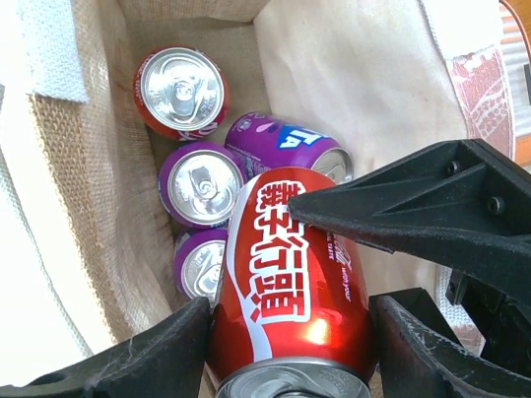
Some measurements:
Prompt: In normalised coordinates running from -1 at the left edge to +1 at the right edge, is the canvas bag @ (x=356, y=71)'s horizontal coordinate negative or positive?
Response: Positive.

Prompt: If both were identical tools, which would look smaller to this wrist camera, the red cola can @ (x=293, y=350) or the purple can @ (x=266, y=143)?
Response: The purple can.

